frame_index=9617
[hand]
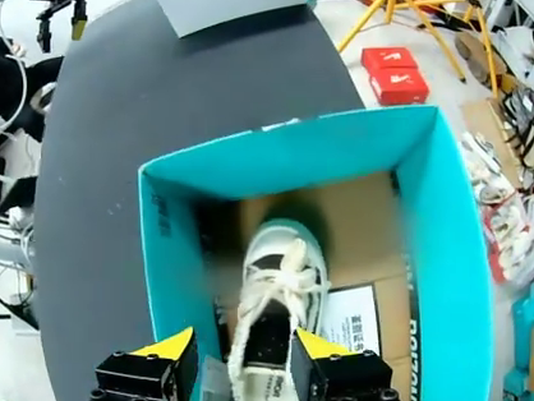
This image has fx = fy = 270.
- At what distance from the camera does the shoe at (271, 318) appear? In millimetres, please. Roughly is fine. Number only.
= 250
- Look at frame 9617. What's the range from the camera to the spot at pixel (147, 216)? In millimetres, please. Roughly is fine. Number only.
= 220
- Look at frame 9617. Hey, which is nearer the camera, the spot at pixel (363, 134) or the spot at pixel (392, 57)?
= spot at pixel (363, 134)
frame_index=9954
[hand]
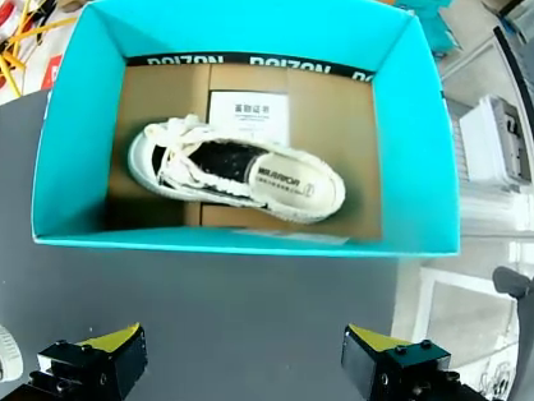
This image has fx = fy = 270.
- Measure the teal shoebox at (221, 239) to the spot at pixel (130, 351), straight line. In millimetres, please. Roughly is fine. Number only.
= 132
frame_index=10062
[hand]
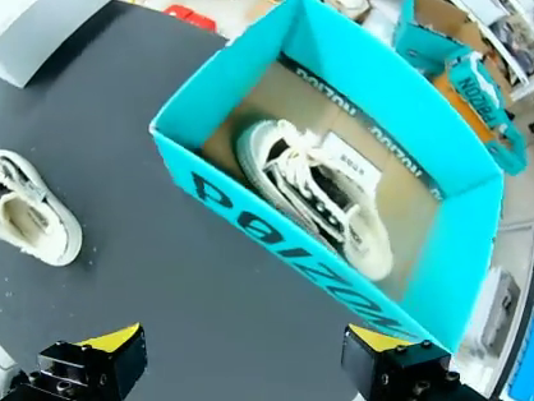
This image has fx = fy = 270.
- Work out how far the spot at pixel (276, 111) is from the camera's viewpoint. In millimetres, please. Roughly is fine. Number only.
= 403
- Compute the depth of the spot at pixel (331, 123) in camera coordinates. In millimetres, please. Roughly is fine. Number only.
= 420
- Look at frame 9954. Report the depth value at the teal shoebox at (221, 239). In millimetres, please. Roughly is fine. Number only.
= 210
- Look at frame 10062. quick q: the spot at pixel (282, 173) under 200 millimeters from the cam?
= No.
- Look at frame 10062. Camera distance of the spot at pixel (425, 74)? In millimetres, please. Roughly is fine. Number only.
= 1278
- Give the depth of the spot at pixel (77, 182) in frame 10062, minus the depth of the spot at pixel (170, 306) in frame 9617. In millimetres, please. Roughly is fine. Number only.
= 110
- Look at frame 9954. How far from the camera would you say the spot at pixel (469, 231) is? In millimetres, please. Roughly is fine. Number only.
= 613
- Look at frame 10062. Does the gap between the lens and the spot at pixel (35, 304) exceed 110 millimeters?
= Yes.
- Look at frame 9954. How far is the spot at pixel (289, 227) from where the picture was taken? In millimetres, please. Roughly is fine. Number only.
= 344
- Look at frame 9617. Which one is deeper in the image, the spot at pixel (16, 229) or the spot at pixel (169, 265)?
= spot at pixel (16, 229)
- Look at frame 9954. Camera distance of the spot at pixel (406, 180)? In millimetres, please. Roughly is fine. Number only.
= 300
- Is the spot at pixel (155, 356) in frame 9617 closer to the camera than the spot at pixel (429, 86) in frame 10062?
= Yes.
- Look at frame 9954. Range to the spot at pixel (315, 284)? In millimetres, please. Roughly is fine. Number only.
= 343
